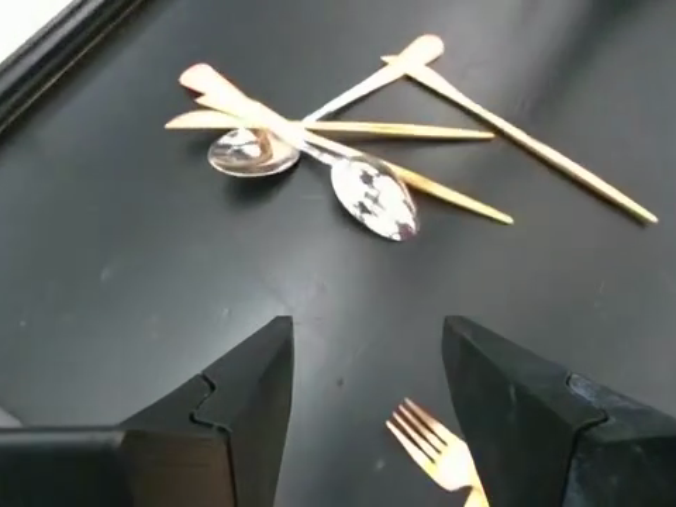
Q1. how far away is the point at (458, 137) from the camera in this shot
Measure in centimeters.
A1. 32

Q2. How far away from the viewer does the point at (171, 75) sit in centimeters?
A2. 33

Q3. Say the depth of the point at (242, 64). Measure in centimeters.
A3. 34

